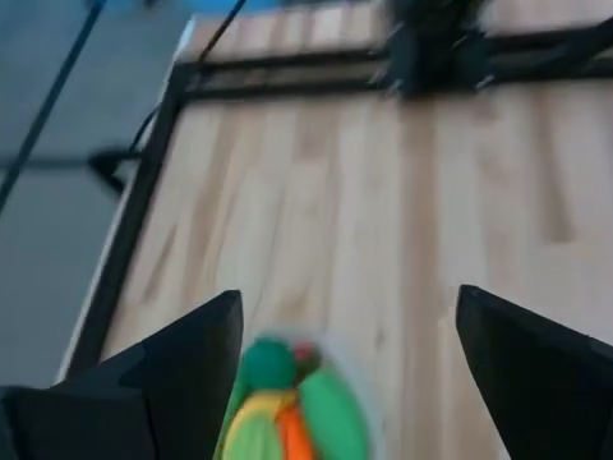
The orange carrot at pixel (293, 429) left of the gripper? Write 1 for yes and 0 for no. 1
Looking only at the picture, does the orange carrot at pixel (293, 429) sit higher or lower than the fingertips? lower
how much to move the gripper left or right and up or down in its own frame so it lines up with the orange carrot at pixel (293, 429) 2.4 centimetres left; 21.7 centimetres down
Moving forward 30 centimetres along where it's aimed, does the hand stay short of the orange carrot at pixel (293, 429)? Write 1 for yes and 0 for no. 0
